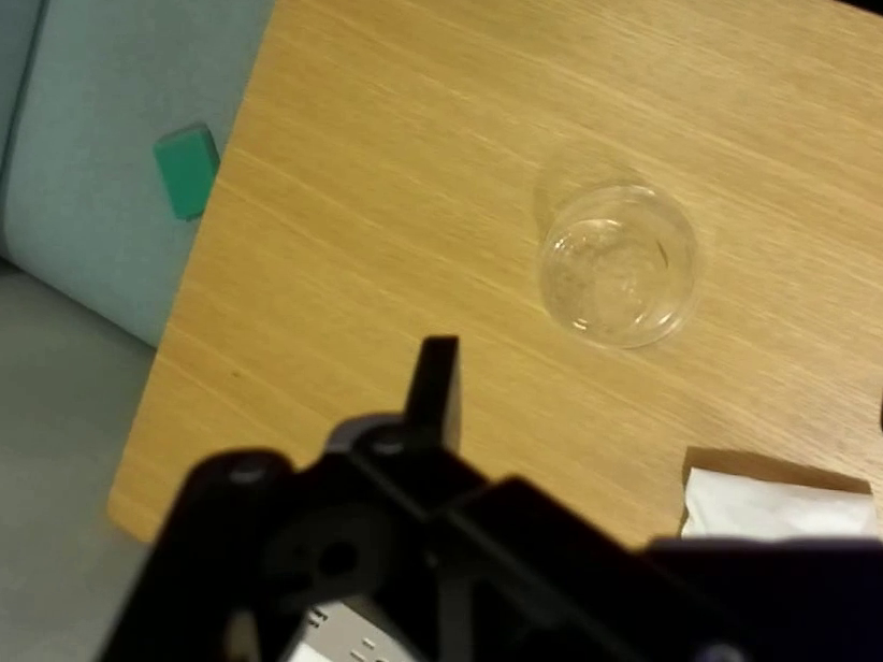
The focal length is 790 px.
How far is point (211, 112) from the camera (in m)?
0.83
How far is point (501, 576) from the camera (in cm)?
8.5
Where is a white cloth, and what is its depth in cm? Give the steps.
Location: (742, 507)
Edge pixels: (686, 502), (876, 512)
Size in pixels = sqrt((876 - 686)**2 + (512 - 502)**2) = 190 px
Physical size ~ 9.4 cm
Distance from the camera = focal length * physical size / size in pixels = 790 * 9.4 / 190 = 39.1 cm
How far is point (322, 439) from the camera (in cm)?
51.1
